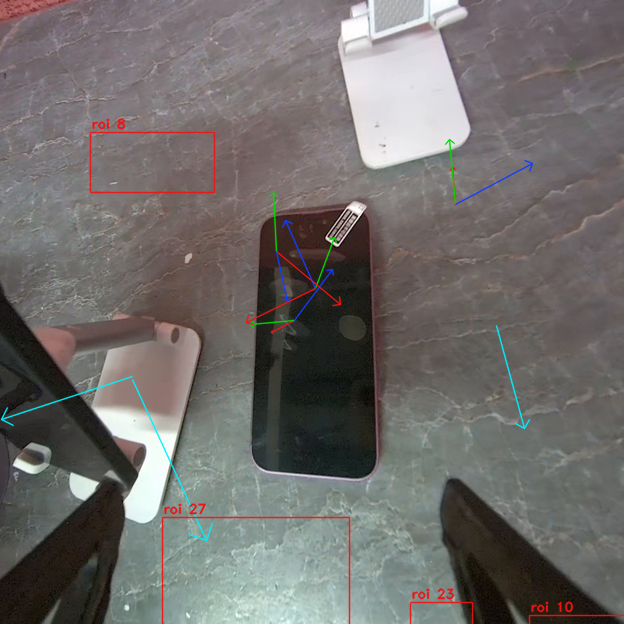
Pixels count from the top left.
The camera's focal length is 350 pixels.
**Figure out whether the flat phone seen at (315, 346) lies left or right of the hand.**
right

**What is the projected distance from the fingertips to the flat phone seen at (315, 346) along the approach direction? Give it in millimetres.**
112

